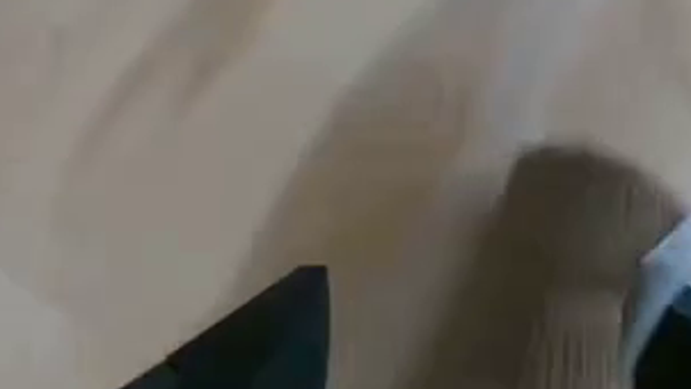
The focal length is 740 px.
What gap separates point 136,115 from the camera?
0.165 meters

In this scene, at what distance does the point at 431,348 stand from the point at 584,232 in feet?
0.172

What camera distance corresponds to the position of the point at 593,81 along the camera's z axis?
0.199 metres

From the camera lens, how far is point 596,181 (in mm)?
192

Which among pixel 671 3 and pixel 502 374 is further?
pixel 671 3

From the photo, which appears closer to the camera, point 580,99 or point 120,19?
point 120,19

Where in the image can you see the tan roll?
[564,360]

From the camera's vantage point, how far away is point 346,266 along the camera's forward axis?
170 millimetres

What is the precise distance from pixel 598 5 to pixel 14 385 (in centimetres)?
17.2

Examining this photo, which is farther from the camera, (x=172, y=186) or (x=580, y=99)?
(x=580, y=99)

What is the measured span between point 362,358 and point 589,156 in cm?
8.2

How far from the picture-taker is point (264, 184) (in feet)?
0.554

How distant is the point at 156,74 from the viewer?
0.168m

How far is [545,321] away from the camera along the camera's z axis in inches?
7.07

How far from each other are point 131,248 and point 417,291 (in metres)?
0.064

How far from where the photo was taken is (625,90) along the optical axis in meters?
0.201

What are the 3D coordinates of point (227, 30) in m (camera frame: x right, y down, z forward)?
(-0.027, -0.038, 0.174)

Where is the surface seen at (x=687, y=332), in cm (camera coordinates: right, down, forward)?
(3.9, 1.6, 8.2)
